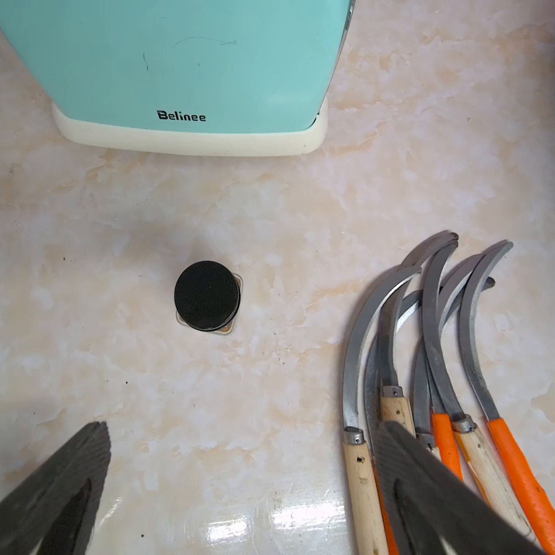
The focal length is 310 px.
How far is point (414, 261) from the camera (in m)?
0.31
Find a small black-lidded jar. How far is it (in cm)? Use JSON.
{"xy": [206, 295], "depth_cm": 19.8}
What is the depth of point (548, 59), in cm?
36.8
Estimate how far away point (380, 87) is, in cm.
35.5
